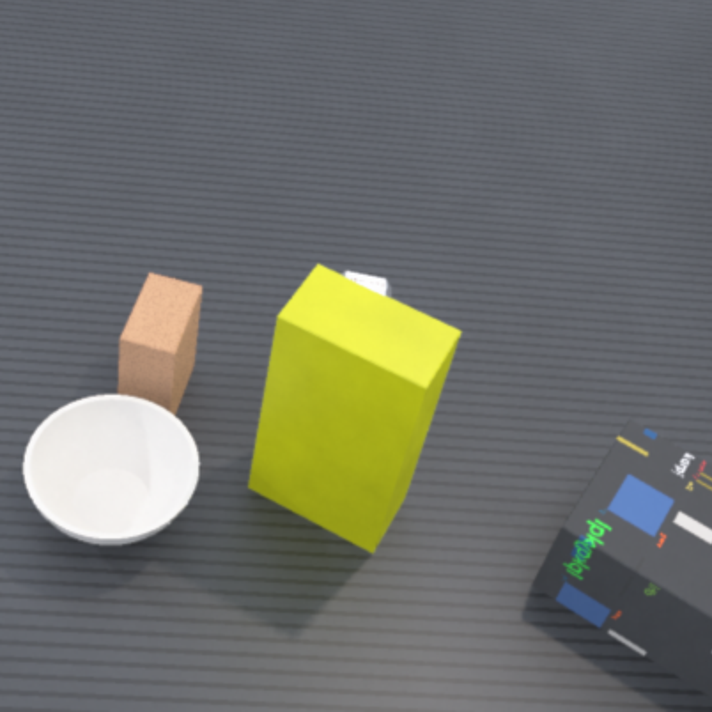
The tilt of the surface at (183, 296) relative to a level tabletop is 0°.
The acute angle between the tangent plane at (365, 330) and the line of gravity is 90°.
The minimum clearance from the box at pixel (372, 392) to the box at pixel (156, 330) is 63 mm.
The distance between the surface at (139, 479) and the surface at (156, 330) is 93 mm.
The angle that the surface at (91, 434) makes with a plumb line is 36°.
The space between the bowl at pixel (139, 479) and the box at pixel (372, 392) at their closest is 34 mm.
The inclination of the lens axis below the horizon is 49°.
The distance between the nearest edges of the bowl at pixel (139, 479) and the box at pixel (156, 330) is 11 mm.
